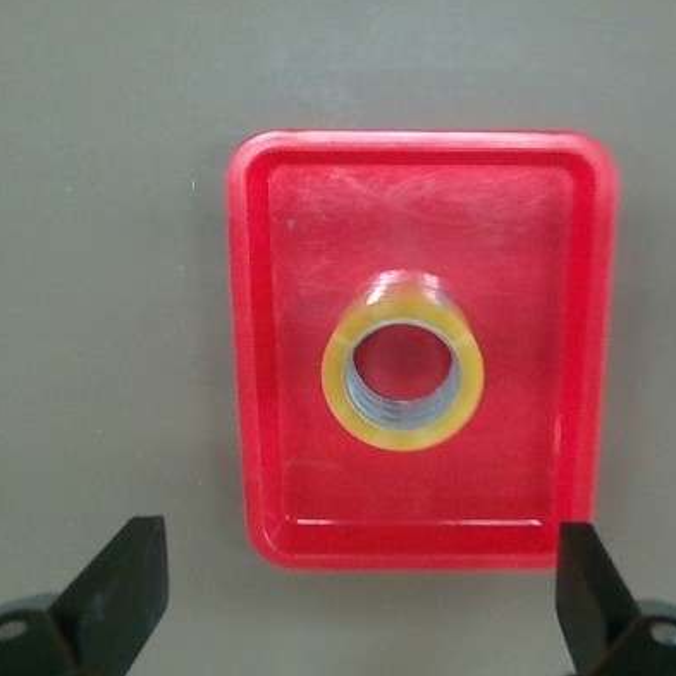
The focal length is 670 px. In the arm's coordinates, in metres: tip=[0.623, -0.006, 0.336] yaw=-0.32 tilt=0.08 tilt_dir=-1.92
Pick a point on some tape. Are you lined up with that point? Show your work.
Tape: at (401, 425)
Spot straight below the gripper: (392, 298)
Offset right in the image ~ 0.004 m
Offset up in the image ~ -0.092 m
Image right, in the arm's axes = (cos(yaw), sin(yaw)) = (cos(-0.32), sin(-0.32)) = (0.949, -0.315)
Image up, in the arm's axes = (-sin(yaw), cos(yaw)) = (0.315, 0.949)
Move = offset right * image right + offset up * image up = 0.004 * (0.949, -0.315) + (-0.092) * (0.315, 0.949) = (-0.025, -0.089) m
Goal = tip + move = (0.623, -0.006) + (-0.025, -0.089) = (0.598, -0.095) m
Length of the move = sqrt((-0.025)**2 + (-0.089)**2) = 0.092 m
Lined up (within 0.02 m)? 0.092 >= 0.02, so no
